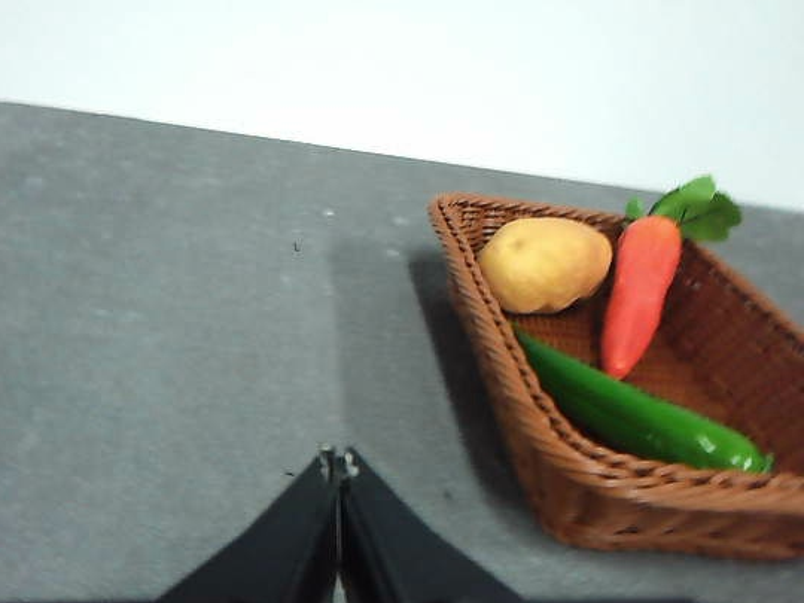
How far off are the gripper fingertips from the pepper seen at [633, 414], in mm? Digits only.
237
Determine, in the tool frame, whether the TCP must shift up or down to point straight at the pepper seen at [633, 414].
down
